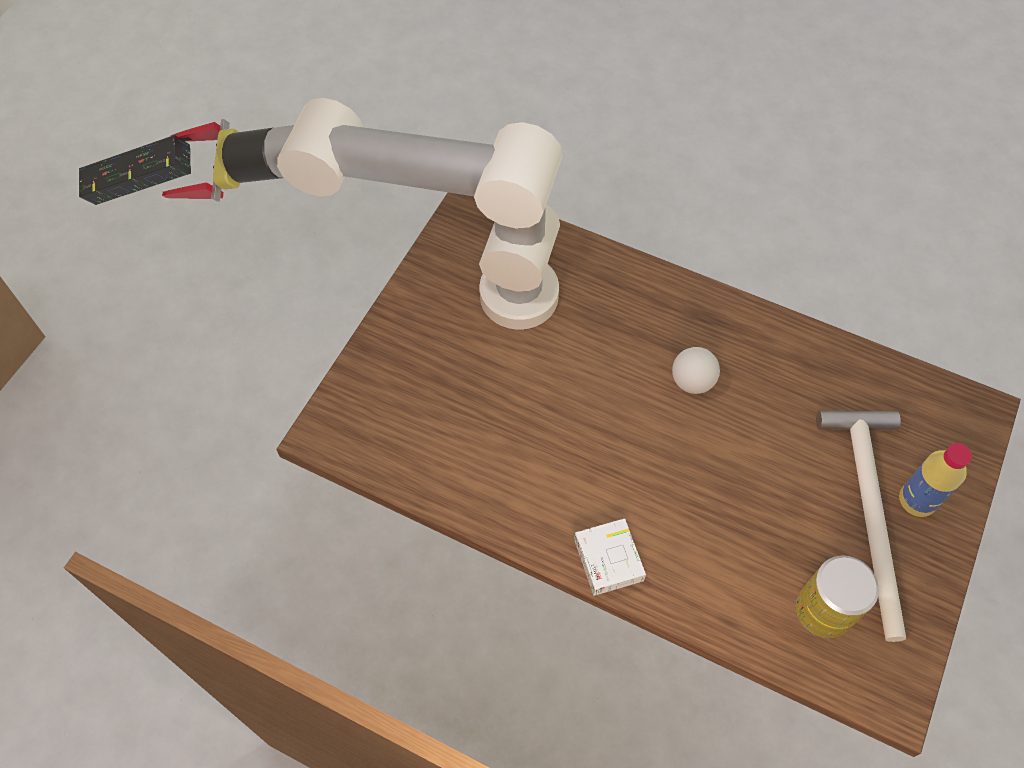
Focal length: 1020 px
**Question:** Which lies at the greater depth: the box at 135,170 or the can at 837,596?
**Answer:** The box.

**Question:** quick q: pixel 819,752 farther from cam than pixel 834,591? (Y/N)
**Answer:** Y.

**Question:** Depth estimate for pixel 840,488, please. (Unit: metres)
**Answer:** Approx. 1.40 m.

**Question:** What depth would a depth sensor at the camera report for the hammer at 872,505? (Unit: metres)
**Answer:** Approx. 1.36 m.

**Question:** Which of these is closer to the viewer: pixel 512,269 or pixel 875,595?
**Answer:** Pixel 875,595.

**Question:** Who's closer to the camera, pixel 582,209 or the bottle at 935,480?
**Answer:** The bottle at 935,480.

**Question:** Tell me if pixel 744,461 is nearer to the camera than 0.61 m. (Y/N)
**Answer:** N.

